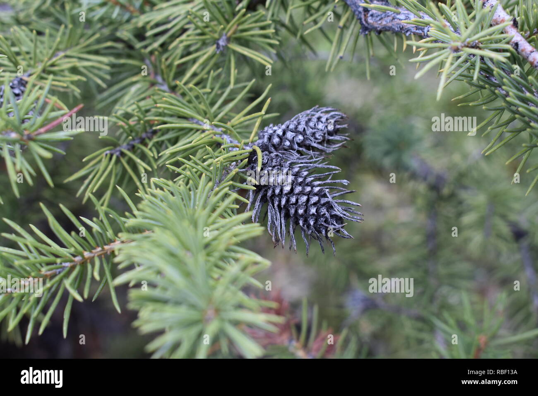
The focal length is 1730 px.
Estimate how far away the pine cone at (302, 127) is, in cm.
65.1
